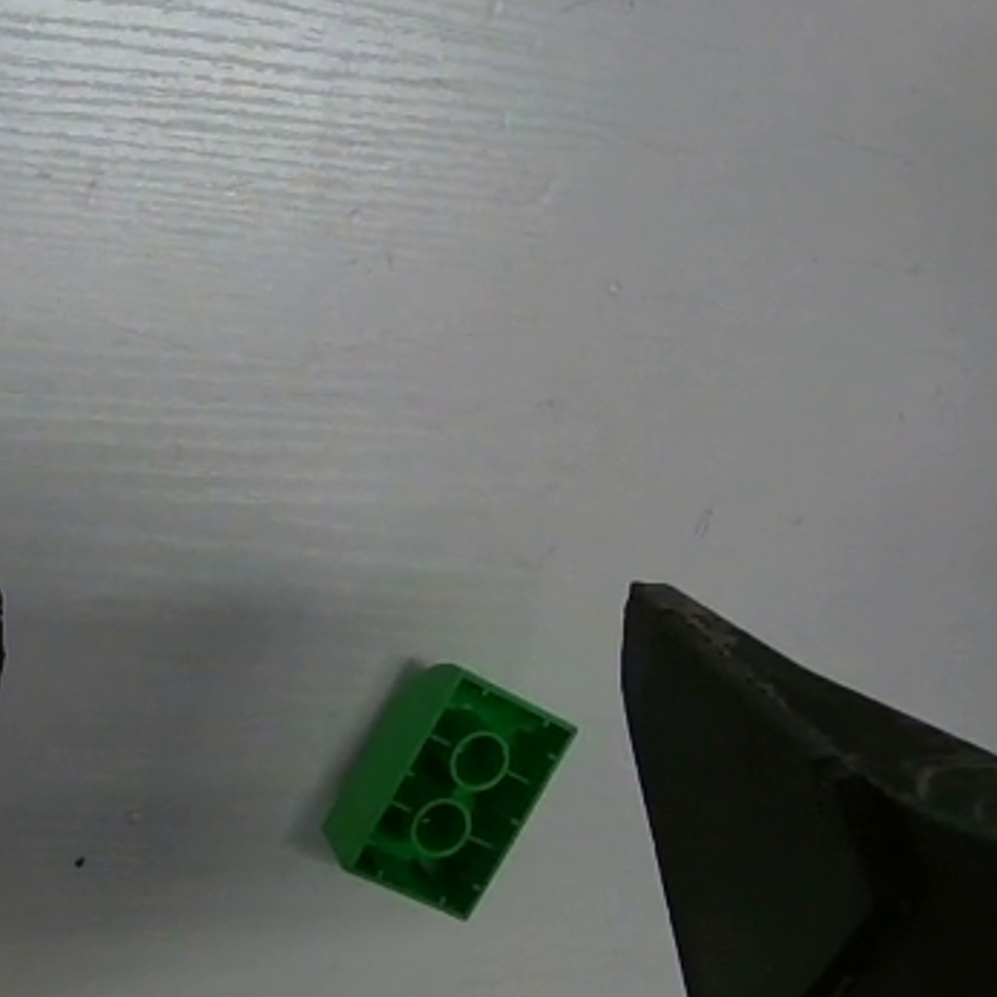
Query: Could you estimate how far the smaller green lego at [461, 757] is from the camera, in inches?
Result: Approximately 9.4 in.
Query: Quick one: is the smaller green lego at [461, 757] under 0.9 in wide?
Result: No.
